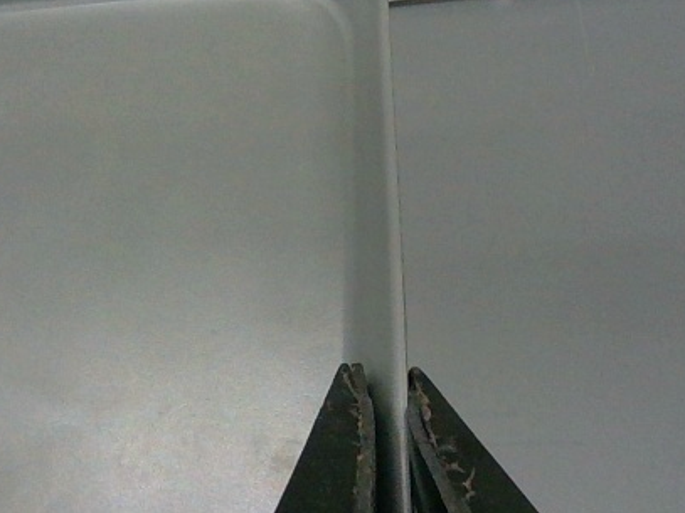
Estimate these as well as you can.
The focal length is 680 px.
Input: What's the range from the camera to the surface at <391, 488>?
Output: 3.5 inches
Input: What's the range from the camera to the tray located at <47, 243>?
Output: 4.9 inches
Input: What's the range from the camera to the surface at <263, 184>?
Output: 5.0 inches
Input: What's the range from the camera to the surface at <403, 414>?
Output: 3.5 inches
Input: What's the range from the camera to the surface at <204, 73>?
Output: 5.7 inches
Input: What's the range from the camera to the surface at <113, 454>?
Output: 4.1 inches
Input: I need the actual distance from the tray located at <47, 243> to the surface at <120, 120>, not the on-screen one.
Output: 1.3 inches
